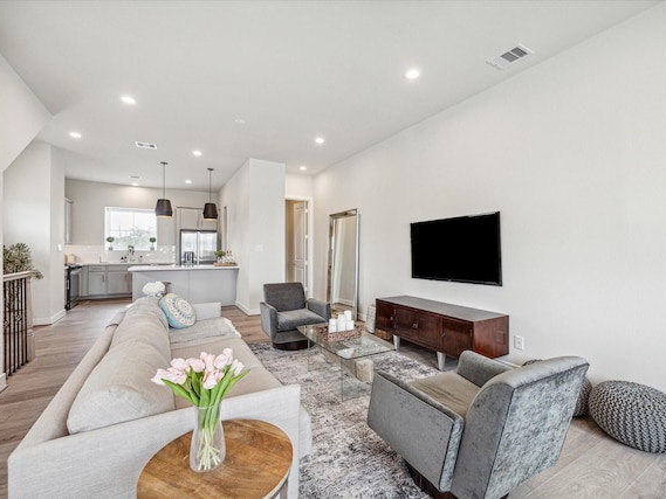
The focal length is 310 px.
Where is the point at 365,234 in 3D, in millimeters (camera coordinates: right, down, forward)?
(584, -265, 5415)

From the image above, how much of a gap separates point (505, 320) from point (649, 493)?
1591 millimetres

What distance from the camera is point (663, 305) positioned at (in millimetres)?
2144

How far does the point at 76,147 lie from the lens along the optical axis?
542cm

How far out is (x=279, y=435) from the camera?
1.22 m

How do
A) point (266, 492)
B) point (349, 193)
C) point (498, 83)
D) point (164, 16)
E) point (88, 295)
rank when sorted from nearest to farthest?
point (266, 492) → point (164, 16) → point (498, 83) → point (349, 193) → point (88, 295)

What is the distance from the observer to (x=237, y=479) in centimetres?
99

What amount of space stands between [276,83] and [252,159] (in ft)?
9.00

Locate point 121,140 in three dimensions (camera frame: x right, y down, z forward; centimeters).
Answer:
(-334, -172, 506)

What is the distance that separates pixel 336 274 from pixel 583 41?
4.77m

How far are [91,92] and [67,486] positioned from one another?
395cm

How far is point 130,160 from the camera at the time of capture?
6.18 m

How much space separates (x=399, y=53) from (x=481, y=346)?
2800 millimetres

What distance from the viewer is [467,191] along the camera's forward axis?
3595 mm

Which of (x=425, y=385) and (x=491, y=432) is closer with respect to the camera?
(x=491, y=432)

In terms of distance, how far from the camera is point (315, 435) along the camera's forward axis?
214 centimetres

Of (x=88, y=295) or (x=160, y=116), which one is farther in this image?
(x=88, y=295)

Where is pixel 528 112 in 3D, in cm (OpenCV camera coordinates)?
(192, -134, 298)

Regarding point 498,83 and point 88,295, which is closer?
point 498,83

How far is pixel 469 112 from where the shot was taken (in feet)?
11.7

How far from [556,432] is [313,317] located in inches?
108

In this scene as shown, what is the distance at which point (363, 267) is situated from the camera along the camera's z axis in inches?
214

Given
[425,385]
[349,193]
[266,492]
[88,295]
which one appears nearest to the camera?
[266,492]
